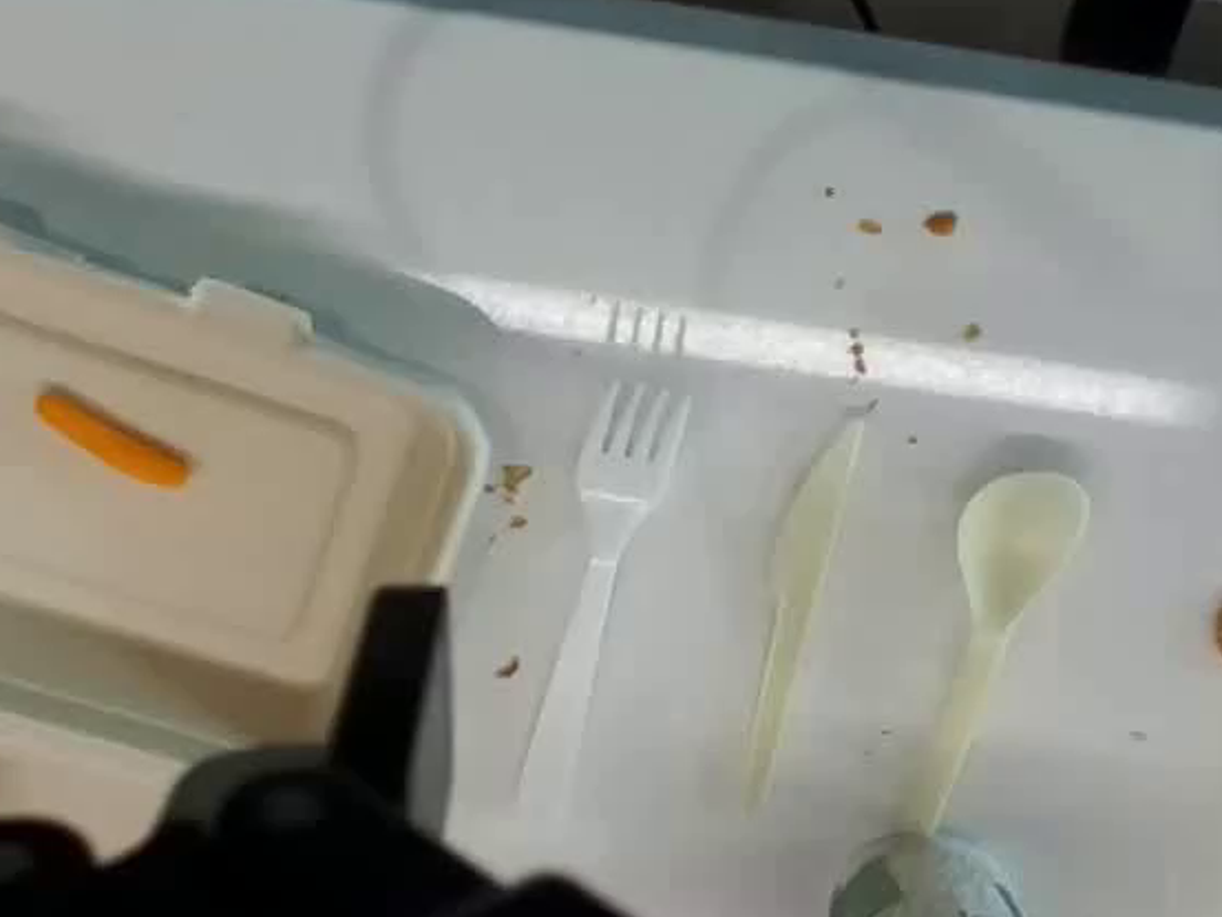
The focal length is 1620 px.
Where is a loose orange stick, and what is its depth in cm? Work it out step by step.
Position in the image: (113, 443)
Edges: (34, 399), (186, 481)
Size in pixels = √((186 − 34)² + (481 − 399)²) = 173 px
Physical size ≈ 4.7 cm
Depth = focal length × physical size / size in pixels = 1620 × 4.7 / 173 = 44.0 cm
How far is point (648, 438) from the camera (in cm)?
46.4
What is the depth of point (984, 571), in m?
0.480
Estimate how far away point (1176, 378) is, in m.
0.449
